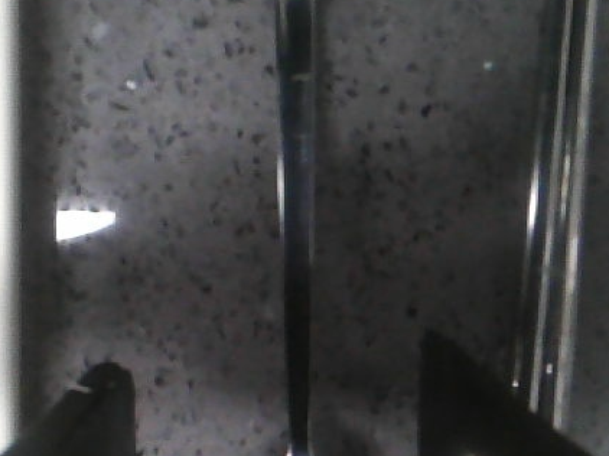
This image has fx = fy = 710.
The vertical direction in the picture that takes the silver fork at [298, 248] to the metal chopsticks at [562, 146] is up.
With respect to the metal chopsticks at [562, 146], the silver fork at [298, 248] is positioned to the left in the frame.
